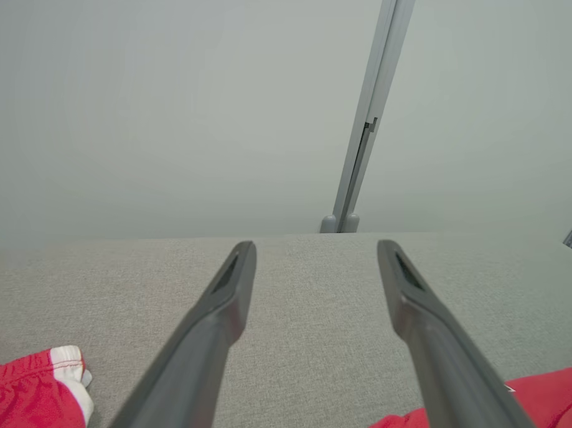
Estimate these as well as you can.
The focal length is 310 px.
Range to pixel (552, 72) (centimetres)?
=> Somewhere near 69.3 cm.
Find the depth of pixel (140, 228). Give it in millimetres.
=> 725 mm.
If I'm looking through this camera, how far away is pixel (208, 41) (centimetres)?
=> 55.9 cm or so.
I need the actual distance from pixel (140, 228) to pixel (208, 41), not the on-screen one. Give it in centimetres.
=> It comes to 42.0 cm.
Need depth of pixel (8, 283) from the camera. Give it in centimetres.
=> That's 36.8 cm.
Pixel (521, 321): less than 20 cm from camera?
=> No
